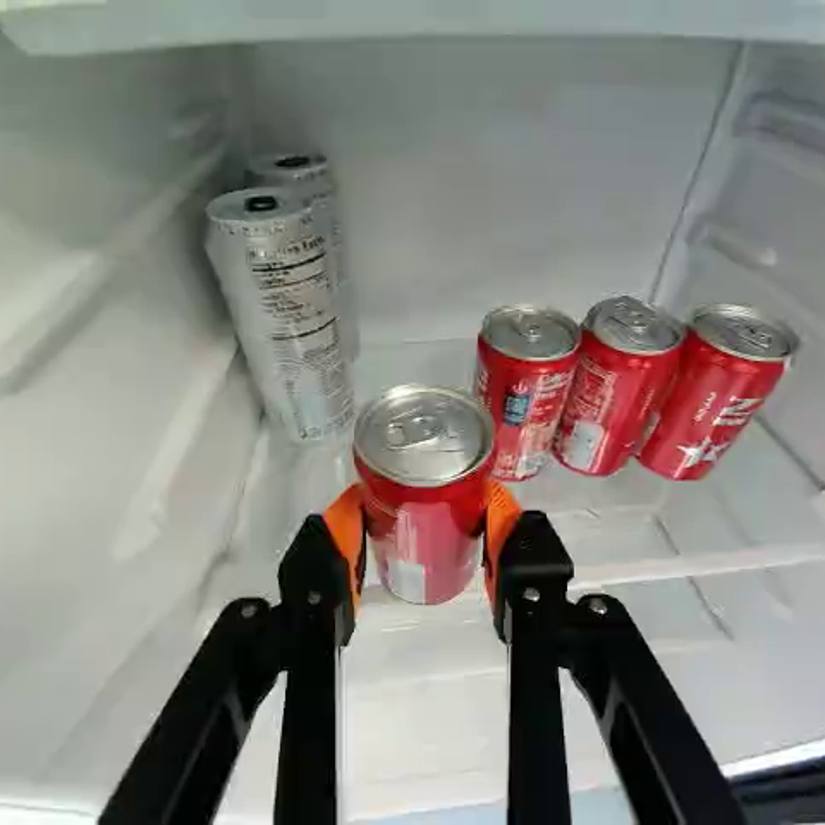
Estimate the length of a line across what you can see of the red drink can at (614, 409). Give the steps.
Physical size ≈ 11.1 cm
Edge pixels: (599, 475), (641, 301)
Apparent size = √((641 - 599)² + (475 - 301)²) = 179 px
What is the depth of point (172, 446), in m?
0.194
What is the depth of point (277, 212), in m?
0.207
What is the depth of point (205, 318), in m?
0.236
